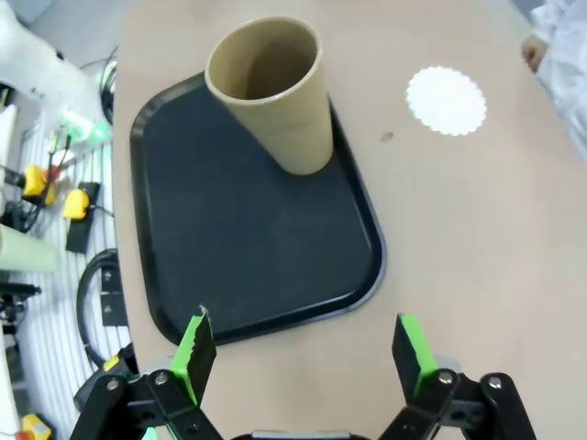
Estimate the camera's range to pixel (136, 85).
(A) 95.9 centimeters (B) 44.9 centimeters (C) 204.7 centimeters
B
Estimate the camera's range to pixel (382, 179).
(A) 69.9 centimeters (B) 16.2 centimeters (C) 145.1 centimeters (D) 33.7 centimeters
D
Estimate the camera's range to pixel (215, 109).
(A) 82.9 centimeters (B) 39.8 centimeters (C) 172.6 centimeters
B
Estimate the camera's range to pixel (315, 111).
(A) 23.8 centimeters (B) 11.1 centimeters (C) 51.0 centimeters (D) 5.2 centimeters
A
Estimate the camera's range to pixel (160, 189).
(A) 38.9 centimeters (B) 57.8 centimeters
A
Estimate the camera's range to pixel (337, 76).
(A) 37.5 centimeters (B) 22.7 centimeters
A
Find the depth of pixel (449, 396).
(A) 7.9 centimeters (B) 1.0 centimeters (C) 2.0 centimeters (D) 4.0 centimeters
A
